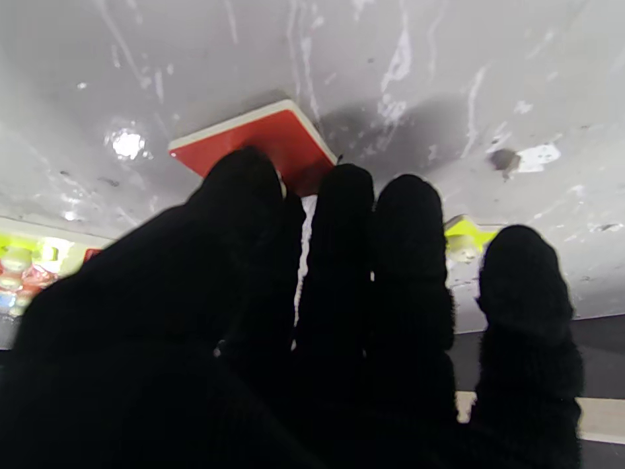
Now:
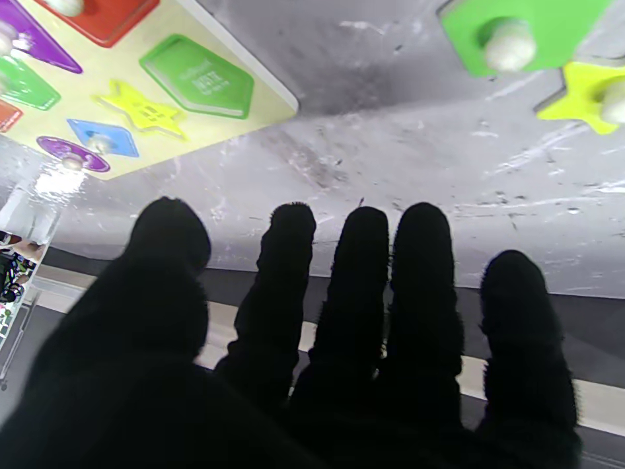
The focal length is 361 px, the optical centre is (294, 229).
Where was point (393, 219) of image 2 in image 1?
hidden
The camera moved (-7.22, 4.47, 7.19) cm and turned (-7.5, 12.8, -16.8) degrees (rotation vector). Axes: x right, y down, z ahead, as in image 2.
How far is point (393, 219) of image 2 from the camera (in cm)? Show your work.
In image 1: hidden, so can't triangulate
Depth by eye ≈ 27.7 cm
